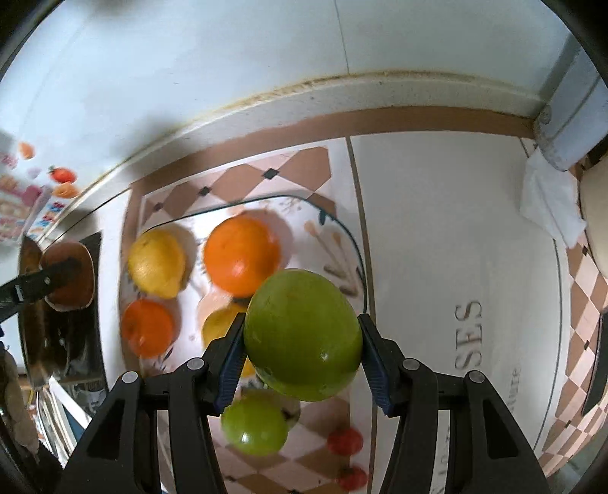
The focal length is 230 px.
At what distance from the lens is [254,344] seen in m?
0.088

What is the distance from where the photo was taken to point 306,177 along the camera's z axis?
218 mm

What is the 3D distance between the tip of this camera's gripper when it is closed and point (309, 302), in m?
0.043

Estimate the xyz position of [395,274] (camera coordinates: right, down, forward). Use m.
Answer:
(0.077, 0.014, 0.185)

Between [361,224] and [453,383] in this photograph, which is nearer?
[453,383]

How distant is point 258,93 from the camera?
19.6 cm

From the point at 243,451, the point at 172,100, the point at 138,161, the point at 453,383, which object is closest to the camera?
the point at 453,383

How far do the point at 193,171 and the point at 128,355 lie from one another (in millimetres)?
274

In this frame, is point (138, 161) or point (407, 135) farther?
point (138, 161)

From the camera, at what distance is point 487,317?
15.6 centimetres

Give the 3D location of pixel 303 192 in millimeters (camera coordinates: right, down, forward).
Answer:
(1, -62, 216)

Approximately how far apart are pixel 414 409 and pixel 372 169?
20.0cm

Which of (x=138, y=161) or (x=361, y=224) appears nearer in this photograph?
(x=361, y=224)

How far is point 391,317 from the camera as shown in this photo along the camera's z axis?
18.0 cm

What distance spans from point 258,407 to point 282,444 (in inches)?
1.63

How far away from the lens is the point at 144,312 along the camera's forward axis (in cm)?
18.7

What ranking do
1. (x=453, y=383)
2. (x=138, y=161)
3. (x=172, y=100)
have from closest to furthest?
(x=453, y=383) → (x=172, y=100) → (x=138, y=161)

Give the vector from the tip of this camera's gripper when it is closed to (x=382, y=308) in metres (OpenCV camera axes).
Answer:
(0.065, 0.005, 0.054)

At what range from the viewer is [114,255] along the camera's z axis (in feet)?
0.931

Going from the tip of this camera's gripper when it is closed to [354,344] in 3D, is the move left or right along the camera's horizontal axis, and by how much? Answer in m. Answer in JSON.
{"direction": "right", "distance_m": 0.020}

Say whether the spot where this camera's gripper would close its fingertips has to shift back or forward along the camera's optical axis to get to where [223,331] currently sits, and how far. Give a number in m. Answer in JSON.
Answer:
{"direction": "forward", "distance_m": 0.020}

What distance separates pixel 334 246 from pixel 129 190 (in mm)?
343

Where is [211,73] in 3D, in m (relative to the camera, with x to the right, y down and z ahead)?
(-0.086, -0.173, 0.157)

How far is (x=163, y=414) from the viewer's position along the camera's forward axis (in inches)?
8.62

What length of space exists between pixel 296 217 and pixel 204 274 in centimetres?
11.1

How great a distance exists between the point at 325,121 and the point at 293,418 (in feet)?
0.992

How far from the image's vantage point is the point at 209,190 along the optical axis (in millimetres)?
246
